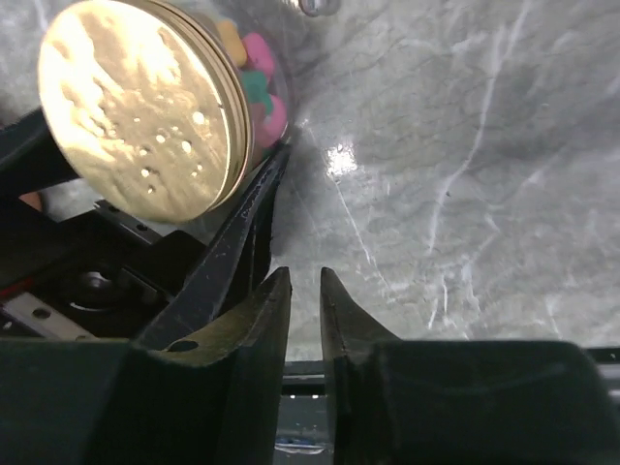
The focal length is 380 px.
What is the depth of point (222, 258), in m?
0.168
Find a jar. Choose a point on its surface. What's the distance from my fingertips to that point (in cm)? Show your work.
Where the fingertips would meet: at (303, 277), depth ~ 14.9 cm
Jar: at (165, 99), depth ~ 13.2 cm
Ahead = object depth - fingertip depth = 13.2 - 14.9 = -1.7 cm
Right of the fingertips ~ -4.8 cm
Down from the fingertips ~ -6.4 cm
Straight-line distance = sqrt(ahead**2 + right**2 + down**2) = sqrt((-1.7)**2 + (-4.8)**2 + (-6.4)**2) = 8.2 cm
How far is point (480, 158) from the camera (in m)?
0.175
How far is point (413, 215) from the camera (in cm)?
20.0
